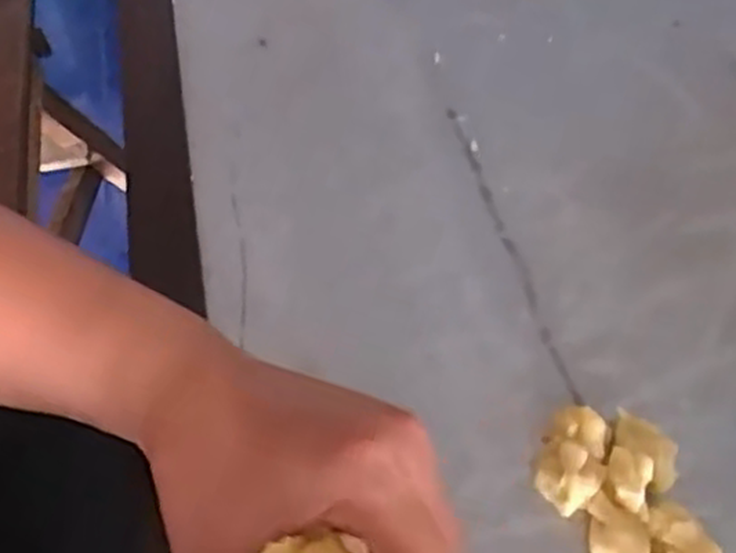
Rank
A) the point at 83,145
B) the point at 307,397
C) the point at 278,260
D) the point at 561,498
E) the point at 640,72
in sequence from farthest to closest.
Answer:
the point at 83,145, the point at 640,72, the point at 278,260, the point at 561,498, the point at 307,397

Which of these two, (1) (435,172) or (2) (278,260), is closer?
(2) (278,260)

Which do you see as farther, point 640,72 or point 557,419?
point 640,72

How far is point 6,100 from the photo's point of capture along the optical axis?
0.861 meters

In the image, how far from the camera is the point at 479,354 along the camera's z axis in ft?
1.301

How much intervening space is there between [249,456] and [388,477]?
0.048 meters

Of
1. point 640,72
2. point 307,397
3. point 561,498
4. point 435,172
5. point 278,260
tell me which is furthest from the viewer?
point 640,72

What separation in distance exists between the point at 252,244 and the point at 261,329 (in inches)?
1.87

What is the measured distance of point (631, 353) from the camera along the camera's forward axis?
0.391m

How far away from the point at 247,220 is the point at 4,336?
148 mm

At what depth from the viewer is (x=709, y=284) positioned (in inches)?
16.50

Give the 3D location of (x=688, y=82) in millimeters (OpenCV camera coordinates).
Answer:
(193, -119, 510)

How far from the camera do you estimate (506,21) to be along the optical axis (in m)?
0.542

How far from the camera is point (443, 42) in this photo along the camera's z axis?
1.711 feet

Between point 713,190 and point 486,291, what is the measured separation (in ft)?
0.468

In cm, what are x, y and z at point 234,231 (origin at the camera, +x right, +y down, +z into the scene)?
(-6.9, -2.4, 42.7)

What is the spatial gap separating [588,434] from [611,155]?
0.182 m

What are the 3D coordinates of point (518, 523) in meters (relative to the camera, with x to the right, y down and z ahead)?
(0.059, 0.096, 0.354)

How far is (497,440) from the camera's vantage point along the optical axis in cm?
37.3

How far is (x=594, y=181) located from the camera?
1.495 ft

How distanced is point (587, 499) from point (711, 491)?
0.054m

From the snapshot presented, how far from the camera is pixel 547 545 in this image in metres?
0.348
